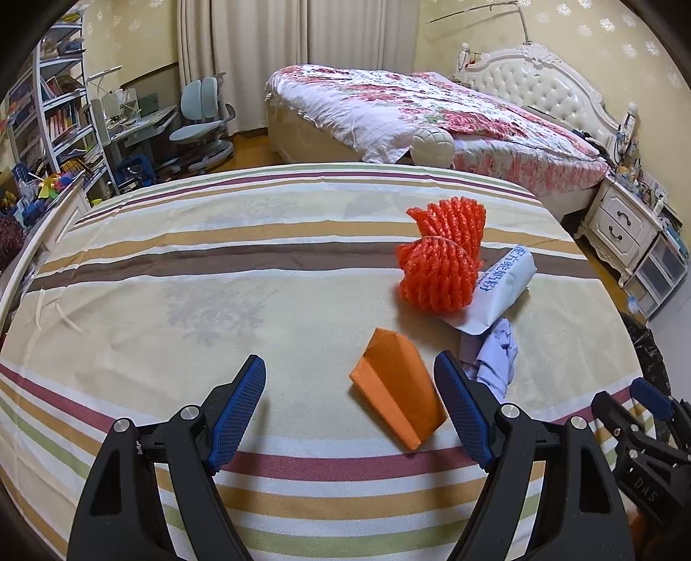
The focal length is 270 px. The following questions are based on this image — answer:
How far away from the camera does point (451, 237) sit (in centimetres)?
13.7

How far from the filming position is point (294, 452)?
10.7 cm

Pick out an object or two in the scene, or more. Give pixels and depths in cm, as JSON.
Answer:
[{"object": "chair", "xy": [199, 125], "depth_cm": 156.6}, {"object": "striped bed cover", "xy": [216, 302], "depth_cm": 16.3}, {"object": "folded orange paper", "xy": [395, 389], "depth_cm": 11.5}, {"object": "crumpled lilac paper", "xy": [497, 358], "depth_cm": 11.6}, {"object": "white printed packet", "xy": [503, 287], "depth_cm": 14.3}]

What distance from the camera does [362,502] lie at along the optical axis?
0.091 meters

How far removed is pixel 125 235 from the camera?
216 millimetres

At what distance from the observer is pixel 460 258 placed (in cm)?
13.3

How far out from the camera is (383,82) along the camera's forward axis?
116.3cm

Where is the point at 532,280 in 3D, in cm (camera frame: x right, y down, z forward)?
(15.4, -0.8, 18.4)

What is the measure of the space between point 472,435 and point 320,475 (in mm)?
72

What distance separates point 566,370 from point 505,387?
0.255 feet

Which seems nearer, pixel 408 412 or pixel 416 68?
pixel 408 412

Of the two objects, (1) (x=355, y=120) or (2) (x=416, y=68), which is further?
(2) (x=416, y=68)

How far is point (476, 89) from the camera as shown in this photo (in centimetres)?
181.8

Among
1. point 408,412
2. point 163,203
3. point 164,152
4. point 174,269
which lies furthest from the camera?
point 164,152

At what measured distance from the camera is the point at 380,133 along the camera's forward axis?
0.496m

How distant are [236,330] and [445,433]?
0.131 meters

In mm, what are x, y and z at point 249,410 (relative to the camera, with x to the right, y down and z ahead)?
(-40, 48, 93)

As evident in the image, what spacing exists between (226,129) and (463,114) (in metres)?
2.396
